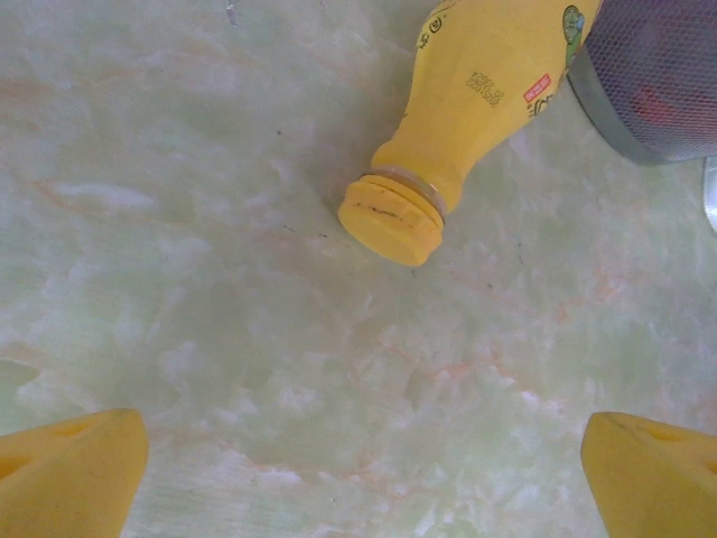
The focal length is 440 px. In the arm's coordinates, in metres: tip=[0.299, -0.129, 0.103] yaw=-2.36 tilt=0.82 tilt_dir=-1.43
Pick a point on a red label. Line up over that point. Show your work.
Red label: pixel (543, 83)
Going straight down, the gripper lands at: (241, 366)
Error right in the picture ≈ 0.099 m
Error up in the picture ≈ 0.115 m
Picture right, in the arm's axes = (cos(yaw), sin(yaw)) = (cos(-2.36), sin(-2.36)) = (-0.710, -0.704)
Picture up, in the arm's axes = (-sin(yaw), cos(yaw)) = (0.704, -0.710)
Move = error right × picture right + error up × picture up = 0.099 × (-0.710, -0.704) + 0.115 × (0.704, -0.710) = (0.011, -0.151) m
New position = tip + move = (0.299, -0.129) + (0.011, -0.151) = (0.310, -0.280) m
Length of the move = √(0.011² + (-0.151)²) = 0.151 m
Already lined up (within 0.02 m)? 0.151 ≥ 0.02, so no
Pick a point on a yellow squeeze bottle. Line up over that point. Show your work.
Yellow squeeze bottle: pixel (494, 58)
Going straight down, the gripper lands at: (241, 366)
Error right in the picture ≈ 0.075 m
Error up in the picture ≈ 0.119 m
Picture right, in the arm's axes = (cos(yaw), sin(yaw)) = (cos(-2.36), sin(-2.36)) = (-0.710, -0.704)
Picture up, in the arm's axes = (-sin(yaw), cos(yaw)) = (0.704, -0.710)
Move = error right × picture right + error up × picture up = 0.075 × (-0.710, -0.704) + 0.119 × (0.704, -0.710) = (0.031, -0.137) m
New position = tip + move = (0.299, -0.129) + (0.031, -0.137) = (0.330, -0.266) m
Length of the move = √(0.031² + (-0.137)²) = 0.140 m
Already lined up (within 0.02 m)? 0.140 ≥ 0.02, so no
